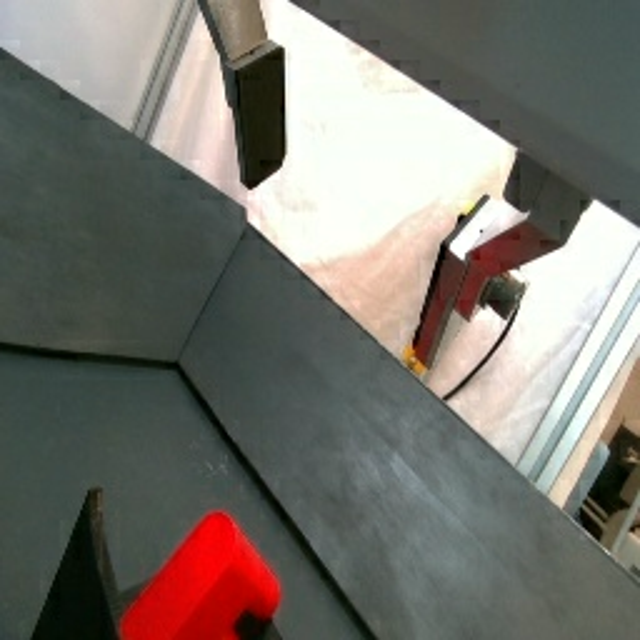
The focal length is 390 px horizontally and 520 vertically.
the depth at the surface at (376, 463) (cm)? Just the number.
41.5
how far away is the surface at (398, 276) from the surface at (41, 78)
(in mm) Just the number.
463
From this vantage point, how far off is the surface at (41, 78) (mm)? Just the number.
383
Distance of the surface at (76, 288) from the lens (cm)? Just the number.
38.6
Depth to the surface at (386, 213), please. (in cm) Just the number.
60.5
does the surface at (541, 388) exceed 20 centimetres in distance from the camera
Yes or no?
yes
